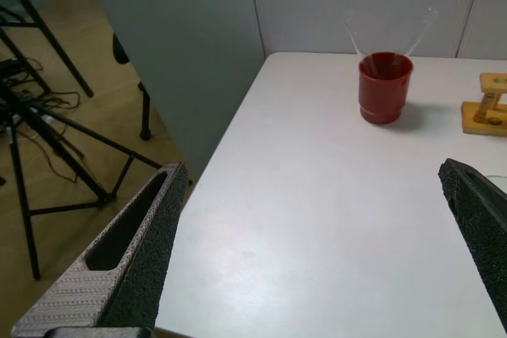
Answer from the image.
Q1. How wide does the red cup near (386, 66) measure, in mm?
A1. About 72 millimetres

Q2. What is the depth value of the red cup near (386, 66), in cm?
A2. About 54 centimetres

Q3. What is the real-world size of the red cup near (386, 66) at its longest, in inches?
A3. About 4 inches

